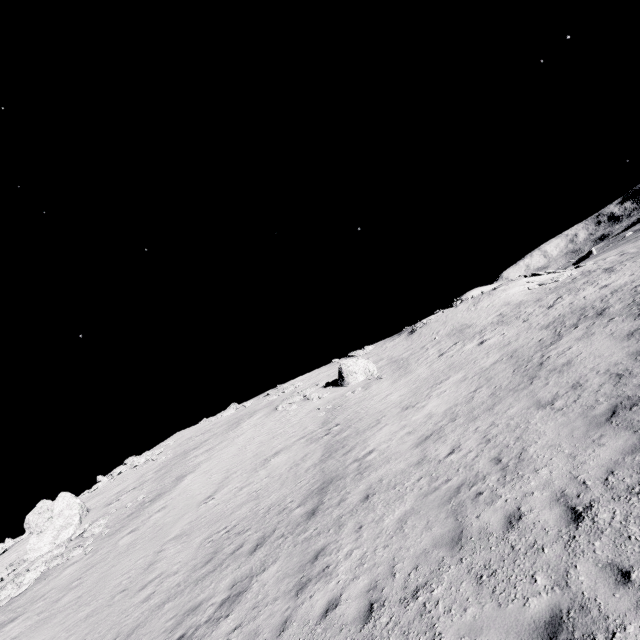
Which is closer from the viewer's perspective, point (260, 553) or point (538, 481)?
point (538, 481)

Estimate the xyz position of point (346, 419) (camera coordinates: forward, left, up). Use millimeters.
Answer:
(19484, -1614, -6058)

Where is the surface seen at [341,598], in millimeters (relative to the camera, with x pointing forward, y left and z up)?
(6727, -452, -5854)

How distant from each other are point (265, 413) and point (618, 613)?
90.7ft

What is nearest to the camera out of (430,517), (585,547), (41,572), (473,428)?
(585,547)

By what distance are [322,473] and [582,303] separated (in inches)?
704

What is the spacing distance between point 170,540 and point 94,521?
11859mm

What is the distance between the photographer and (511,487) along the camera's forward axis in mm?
7121

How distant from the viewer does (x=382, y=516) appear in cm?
876

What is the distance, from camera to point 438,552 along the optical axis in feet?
21.2

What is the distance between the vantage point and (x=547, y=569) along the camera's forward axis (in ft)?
16.1

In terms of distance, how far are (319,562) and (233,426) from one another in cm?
2351

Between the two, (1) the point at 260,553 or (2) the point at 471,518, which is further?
(1) the point at 260,553

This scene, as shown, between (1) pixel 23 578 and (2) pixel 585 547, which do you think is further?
(1) pixel 23 578

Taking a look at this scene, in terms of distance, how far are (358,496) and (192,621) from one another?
5.56 meters

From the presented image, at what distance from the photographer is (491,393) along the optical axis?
13094 mm

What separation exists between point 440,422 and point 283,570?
7715mm

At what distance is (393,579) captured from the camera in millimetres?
6434

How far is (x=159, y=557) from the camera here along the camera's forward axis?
44.1 ft

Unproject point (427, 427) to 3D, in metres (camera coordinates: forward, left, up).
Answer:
(13.13, -4.41, -4.41)

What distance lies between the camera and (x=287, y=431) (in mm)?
22297

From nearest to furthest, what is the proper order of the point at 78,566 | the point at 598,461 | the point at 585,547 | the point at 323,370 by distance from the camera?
1. the point at 585,547
2. the point at 598,461
3. the point at 78,566
4. the point at 323,370

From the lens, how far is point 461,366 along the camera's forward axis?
18828 millimetres
